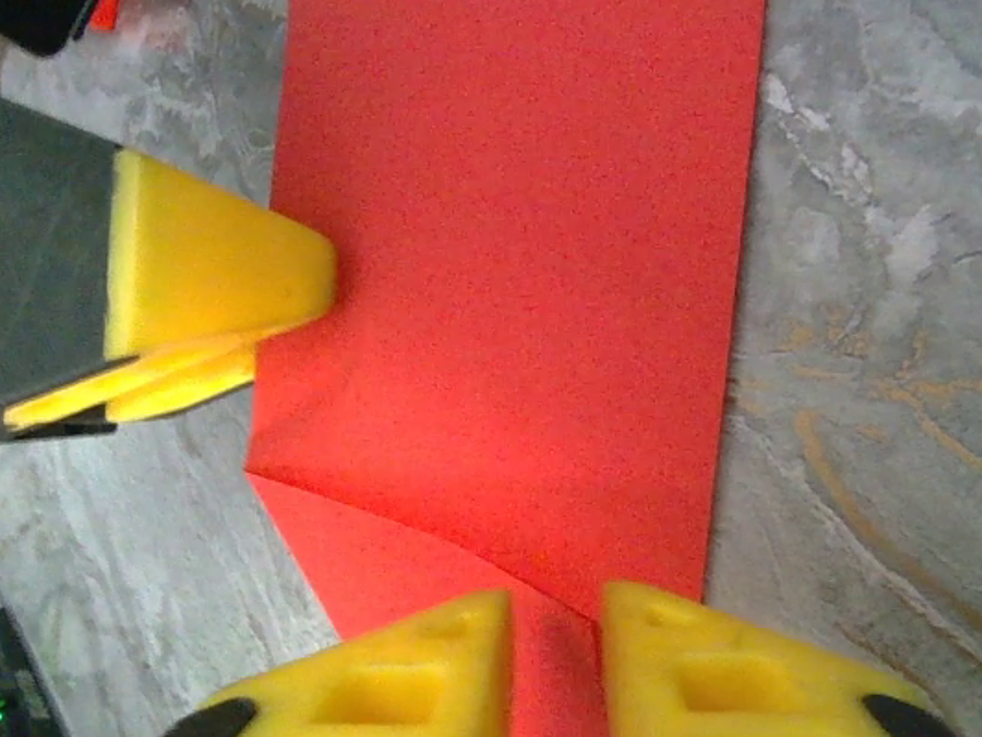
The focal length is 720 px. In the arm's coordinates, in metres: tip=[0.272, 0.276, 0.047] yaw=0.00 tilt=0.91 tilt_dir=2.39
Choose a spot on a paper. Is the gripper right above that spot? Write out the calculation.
Paper: at (514, 135)
Where the gripper would land: (682, 586)
Gap right in the picture: about -0.028 m
Gap up in the picture: about 0.081 m
Picture right, in the arm's axes = (cos(yaw), sin(yaw)) = (cos(0.00), sin(0.00)) = (1.000, 0.000)
Picture up, in the arm's axes = (-sin(yaw), cos(yaw)) = (0.000, 1.000)
Move = gap right * picture right + gap up * picture up = -0.028 * (1.000, 0.000) + 0.081 * (0.000, 1.000) = (-0.028, 0.081) m
New position = tip + move = (0.272, 0.276) + (-0.028, 0.081) = (0.244, 0.357) m
Distance to move = sqrt((-0.028)^2 + 0.081^2) = 0.086 m
Lined up (within 0.02 m)? 0.086 >= 0.02, so no
